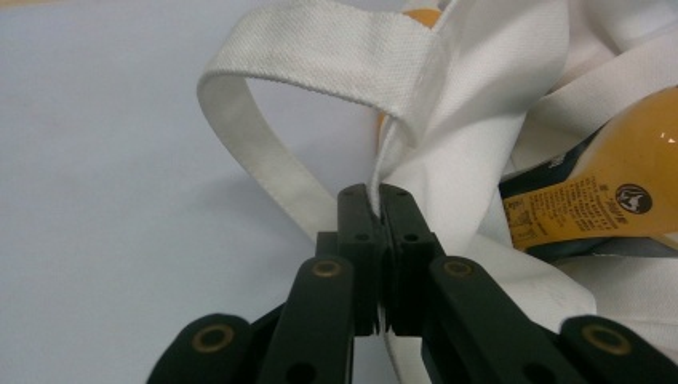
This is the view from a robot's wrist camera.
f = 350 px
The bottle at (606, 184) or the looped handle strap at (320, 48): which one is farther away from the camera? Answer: The bottle sits farther back.
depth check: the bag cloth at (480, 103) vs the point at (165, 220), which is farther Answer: The point at (165, 220) sits farther back.
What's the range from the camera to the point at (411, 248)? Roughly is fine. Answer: It's roughly 8 centimeters from the lens.
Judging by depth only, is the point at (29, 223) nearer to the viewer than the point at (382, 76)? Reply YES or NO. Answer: NO
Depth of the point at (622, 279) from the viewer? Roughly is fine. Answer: It's roughly 17 centimeters from the lens.
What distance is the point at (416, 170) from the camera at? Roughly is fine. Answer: 13 centimeters, roughly.
